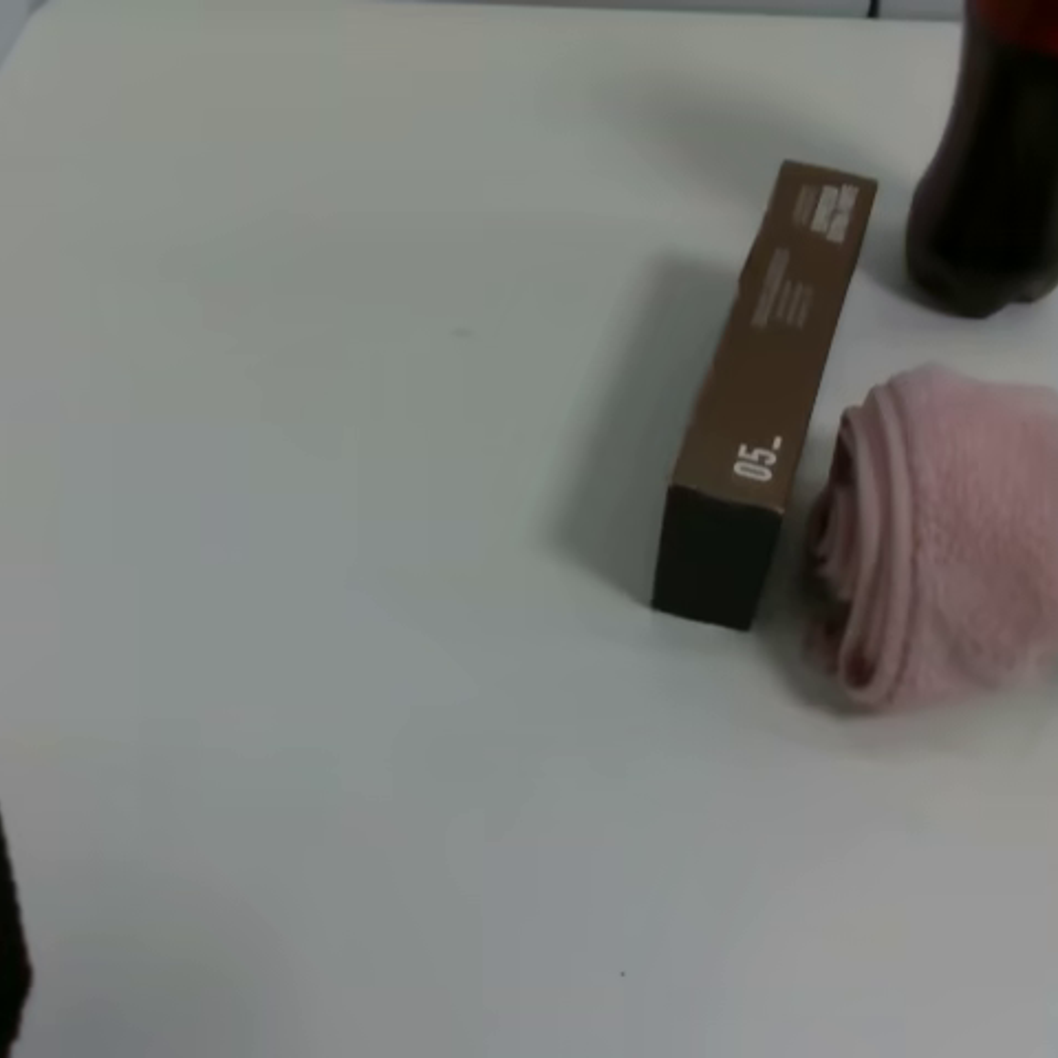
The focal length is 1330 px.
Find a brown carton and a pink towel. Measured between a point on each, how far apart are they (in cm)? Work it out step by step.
Brown carton: pixel (730, 486), depth: about 37.2 cm
Pink towel: pixel (955, 541), depth: about 35.5 cm
Gap across the image: about 5.8 cm
Depth gap = 37.2 - 35.5 = 1.7 cm
Total distance = sqrt(gap across the image^2 + depth gap^2) = sqrt(5.8^2 + 1.7^2) = 6.0 cm
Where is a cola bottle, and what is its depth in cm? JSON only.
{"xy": [999, 219], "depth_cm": 45.8}
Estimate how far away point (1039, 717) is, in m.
0.399
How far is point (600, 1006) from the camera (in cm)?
35.1
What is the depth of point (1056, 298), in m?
0.501
